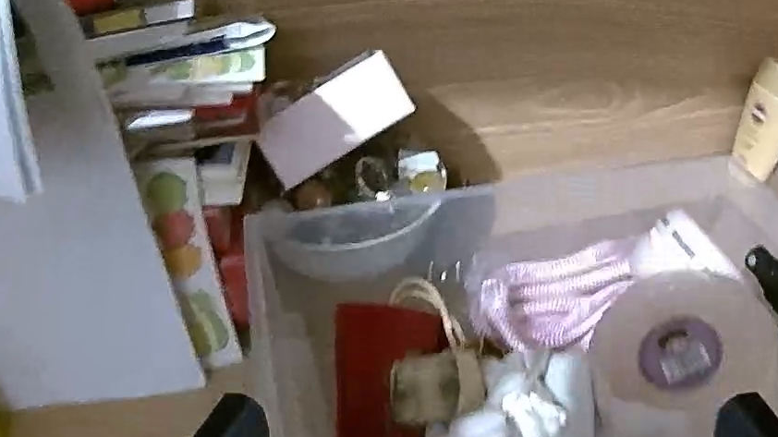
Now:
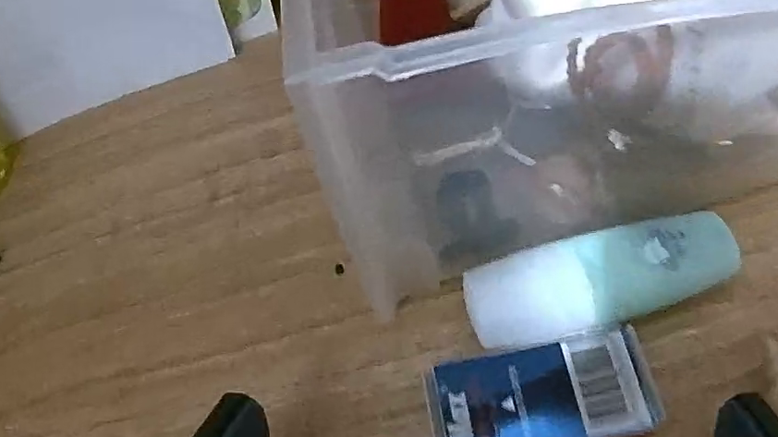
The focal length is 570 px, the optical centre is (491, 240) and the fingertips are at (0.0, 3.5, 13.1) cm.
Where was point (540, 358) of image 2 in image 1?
out of view
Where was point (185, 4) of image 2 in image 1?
[158, 336]
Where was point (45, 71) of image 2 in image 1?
[35, 372]
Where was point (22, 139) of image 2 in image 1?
[13, 412]
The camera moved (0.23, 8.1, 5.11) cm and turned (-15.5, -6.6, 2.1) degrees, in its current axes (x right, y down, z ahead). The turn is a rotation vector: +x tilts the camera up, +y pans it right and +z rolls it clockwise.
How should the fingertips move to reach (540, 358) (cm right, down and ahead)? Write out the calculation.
In image 1: out of view, so can't triangulate
Estimated depth ≈ 12.6 cm
Right of the camera = (x - centre x) · depth / focal length = (540 - 491) · 12.6 / 570 = 1.1 cm
Down from the camera = (y - centre y) · depth / focal length = (358 - 240) · 12.6 / 570 = 2.6 cm
From the fingertips = (right, down, depth) - fingertips = (1.1, 2.6, 12.6) - (0.0, 3.5, 13.1) = (1.1, -0.9, -0.5) cm
Between the fingers? yes
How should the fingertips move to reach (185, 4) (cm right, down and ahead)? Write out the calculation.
In image 1: (158, 336)
Lens distortion: too large to triangulate
Estimated depth ≈ 18.6 cm
Right of the camera ≈ -12.0 cm
Down from the camera ≈ -9.3 cm
From the fingertips = (right, down, depth) - fingertips = (-12.0, -9.3, 18.6) - (0.0, 3.5, 13.1) = (-12.0, -12.8, 5.5) cm
Between the fingers? no
